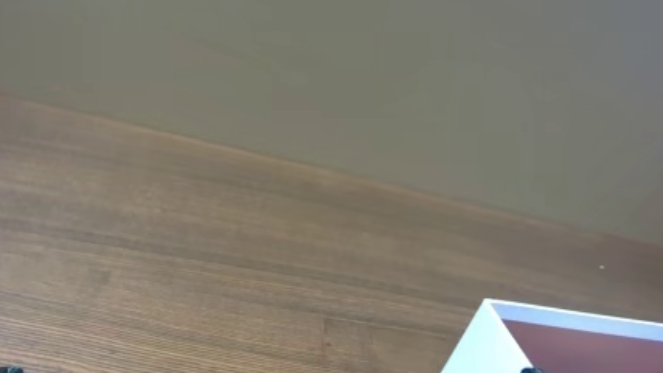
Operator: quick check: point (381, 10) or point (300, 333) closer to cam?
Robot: point (300, 333)
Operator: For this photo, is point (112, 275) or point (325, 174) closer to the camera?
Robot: point (112, 275)
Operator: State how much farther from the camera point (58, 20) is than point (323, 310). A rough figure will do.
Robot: 14 cm
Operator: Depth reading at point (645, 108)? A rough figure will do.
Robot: 63 cm
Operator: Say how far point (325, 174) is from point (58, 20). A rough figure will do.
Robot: 35 cm
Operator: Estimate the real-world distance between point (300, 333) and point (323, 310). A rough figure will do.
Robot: 4 cm
